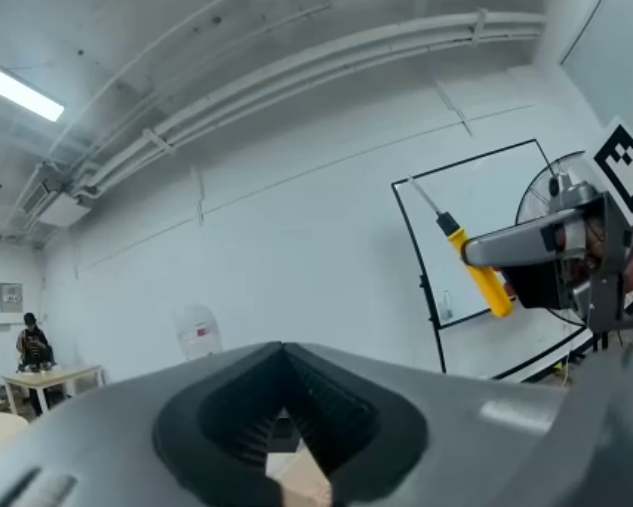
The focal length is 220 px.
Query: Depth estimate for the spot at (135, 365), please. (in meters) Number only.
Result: 1.783
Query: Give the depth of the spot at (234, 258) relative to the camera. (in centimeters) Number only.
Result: 172.4
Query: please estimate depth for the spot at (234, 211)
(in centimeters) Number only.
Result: 175.8
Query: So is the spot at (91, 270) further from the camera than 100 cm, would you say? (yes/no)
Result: Yes.
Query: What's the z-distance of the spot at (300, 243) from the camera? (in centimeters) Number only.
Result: 164.8
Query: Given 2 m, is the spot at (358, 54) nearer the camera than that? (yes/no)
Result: Yes.
